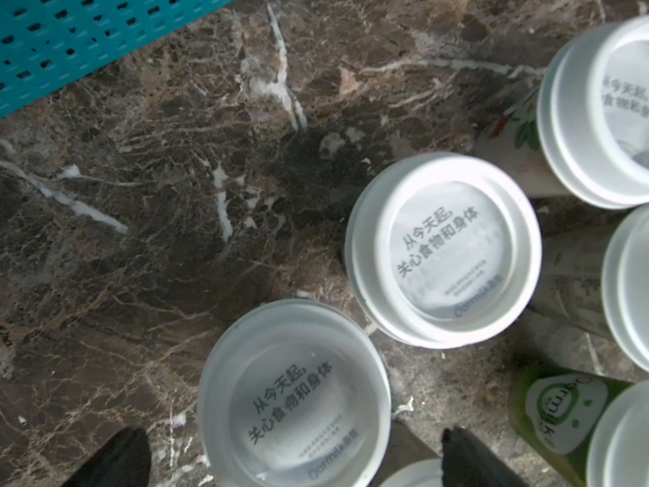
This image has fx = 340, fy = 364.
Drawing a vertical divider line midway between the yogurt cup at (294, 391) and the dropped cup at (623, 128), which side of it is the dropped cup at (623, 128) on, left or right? right
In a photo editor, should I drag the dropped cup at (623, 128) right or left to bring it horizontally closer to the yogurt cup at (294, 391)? left
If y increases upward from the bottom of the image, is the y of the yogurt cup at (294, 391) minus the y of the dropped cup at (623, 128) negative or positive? negative
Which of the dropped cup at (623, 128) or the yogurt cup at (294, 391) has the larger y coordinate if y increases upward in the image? the dropped cup
